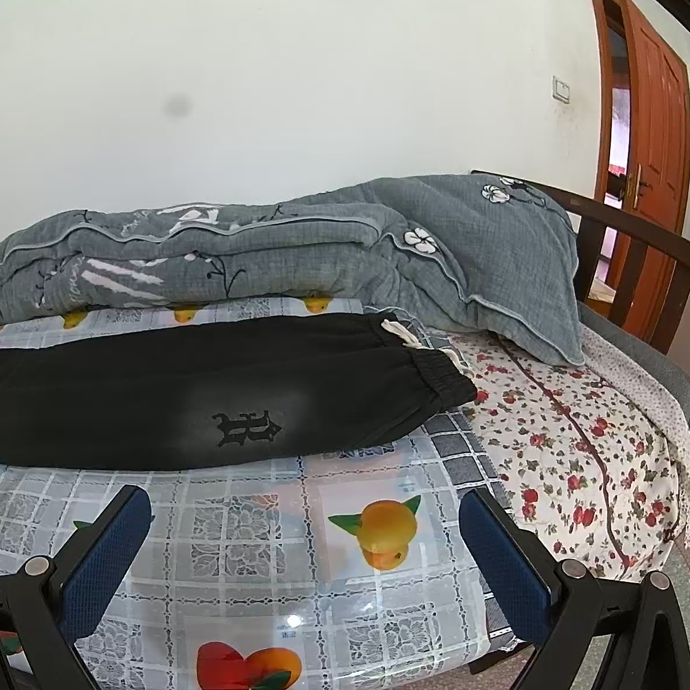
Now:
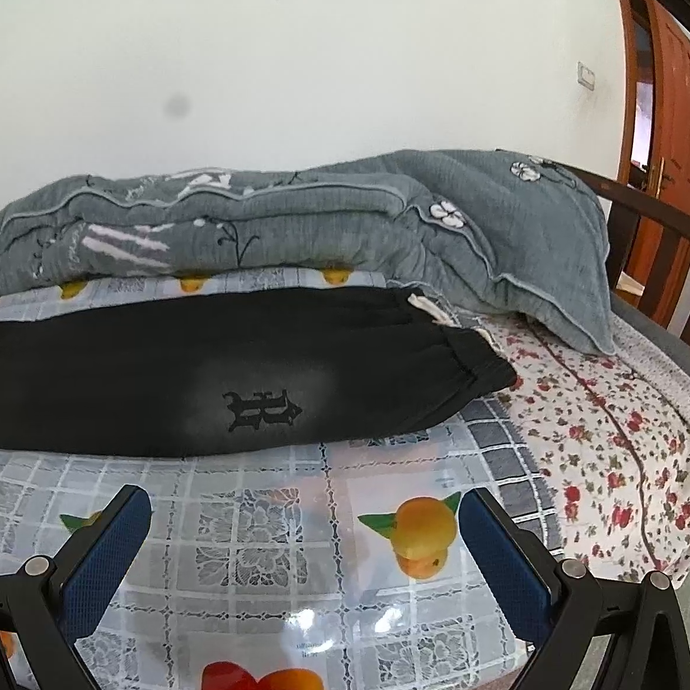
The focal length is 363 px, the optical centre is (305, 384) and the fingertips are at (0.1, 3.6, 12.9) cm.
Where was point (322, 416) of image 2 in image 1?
[300, 433]
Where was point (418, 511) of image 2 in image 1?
[381, 512]
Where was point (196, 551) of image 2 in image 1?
[191, 548]
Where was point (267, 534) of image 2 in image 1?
[251, 532]
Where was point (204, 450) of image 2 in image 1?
[197, 463]
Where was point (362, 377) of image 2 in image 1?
[335, 398]
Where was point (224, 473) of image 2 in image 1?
[215, 482]
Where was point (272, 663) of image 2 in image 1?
[257, 643]
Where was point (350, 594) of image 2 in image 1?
[322, 583]
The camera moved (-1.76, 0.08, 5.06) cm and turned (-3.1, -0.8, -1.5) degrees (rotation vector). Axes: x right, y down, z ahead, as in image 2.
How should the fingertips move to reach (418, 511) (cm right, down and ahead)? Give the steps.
Match in image 1: (381, 512)
Lens distortion: too large to triangulate
Depth by eye ≈ 25.9 cm
Right of the camera ≈ 8.8 cm
Down from the camera ≈ 9.8 cm
Offset = (right, down, depth) − fingertips = (8.8, 9.8, 25.9) − (0.1, 3.6, 12.9) = (8.7, 6.2, 13.0) cm
Would closing now pinch that exact spot? no
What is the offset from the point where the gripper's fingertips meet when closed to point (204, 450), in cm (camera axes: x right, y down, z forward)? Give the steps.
Match in image 1: (197, 463)
Lens distortion: too large to triangulate
Depth by eye ≈ 29.6 cm
Right of the camera ≈ -8.6 cm
Down from the camera ≈ 5.5 cm
Offset = (right, down, depth) − fingertips = (-8.6, 5.5, 29.6) − (0.1, 3.6, 12.9) = (-8.7, 1.9, 16.7) cm
Would closing now pinch that exact spot? no
